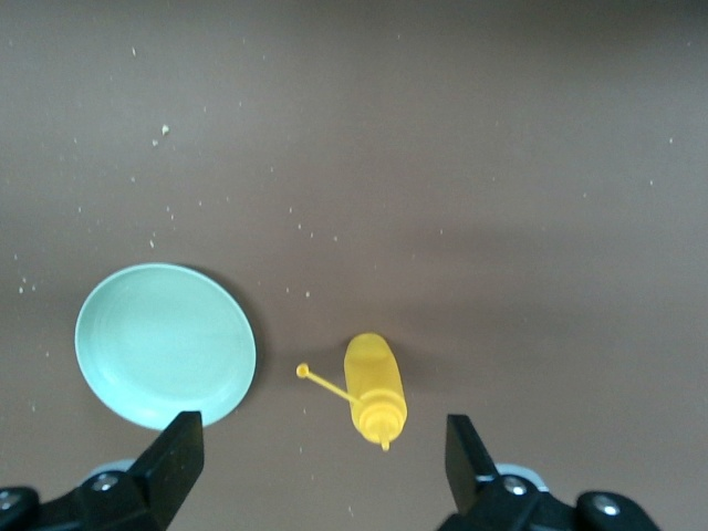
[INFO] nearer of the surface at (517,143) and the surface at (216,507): surface at (517,143)
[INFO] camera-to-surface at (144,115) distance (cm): 44
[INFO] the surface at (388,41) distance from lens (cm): 43
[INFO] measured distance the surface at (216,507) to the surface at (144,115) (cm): 48
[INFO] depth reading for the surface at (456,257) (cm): 48
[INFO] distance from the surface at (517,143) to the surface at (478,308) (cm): 19
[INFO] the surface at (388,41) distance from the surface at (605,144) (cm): 25
